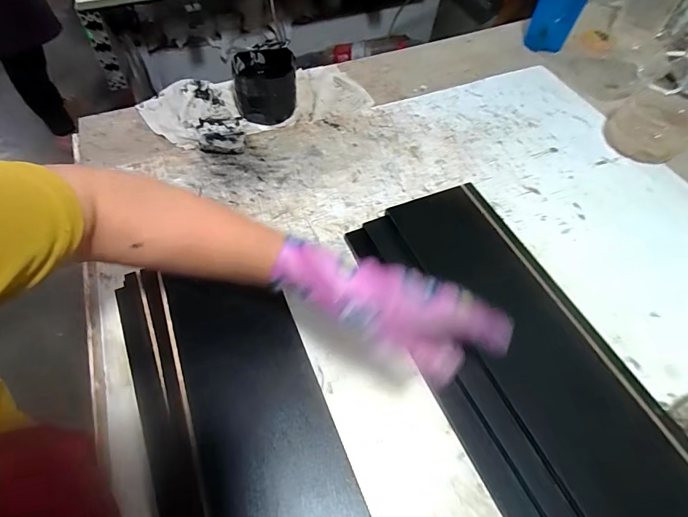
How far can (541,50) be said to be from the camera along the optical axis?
33.04 inches

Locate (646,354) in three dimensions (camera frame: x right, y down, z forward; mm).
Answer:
(332, 104, 514)

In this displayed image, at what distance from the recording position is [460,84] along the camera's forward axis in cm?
76.8

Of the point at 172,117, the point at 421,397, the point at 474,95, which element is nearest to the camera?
the point at 421,397

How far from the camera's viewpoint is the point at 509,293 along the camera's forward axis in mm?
505

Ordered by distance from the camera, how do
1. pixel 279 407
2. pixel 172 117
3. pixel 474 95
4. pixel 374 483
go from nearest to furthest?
pixel 279 407 → pixel 374 483 → pixel 172 117 → pixel 474 95

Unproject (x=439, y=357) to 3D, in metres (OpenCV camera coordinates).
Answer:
(0.070, 0.074, 0.330)

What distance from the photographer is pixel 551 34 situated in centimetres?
81.4

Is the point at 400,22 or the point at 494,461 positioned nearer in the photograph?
the point at 494,461

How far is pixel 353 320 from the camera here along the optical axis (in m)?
0.332

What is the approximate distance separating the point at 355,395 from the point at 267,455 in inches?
5.20

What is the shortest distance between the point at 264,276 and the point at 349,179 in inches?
12.98

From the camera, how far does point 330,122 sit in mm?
689

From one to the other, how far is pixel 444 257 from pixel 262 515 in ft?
1.125

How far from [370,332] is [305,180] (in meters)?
0.342

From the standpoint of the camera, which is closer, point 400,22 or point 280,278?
point 280,278

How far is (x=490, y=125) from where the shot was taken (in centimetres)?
70.7

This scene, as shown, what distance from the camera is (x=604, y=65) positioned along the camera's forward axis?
80.8 cm

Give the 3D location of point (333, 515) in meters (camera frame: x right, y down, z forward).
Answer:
(-0.010, 0.194, 0.328)

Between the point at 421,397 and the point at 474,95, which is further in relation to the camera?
the point at 474,95

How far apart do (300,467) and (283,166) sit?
0.424 metres

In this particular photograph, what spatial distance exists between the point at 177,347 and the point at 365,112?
0.504 meters

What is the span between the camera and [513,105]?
0.735m
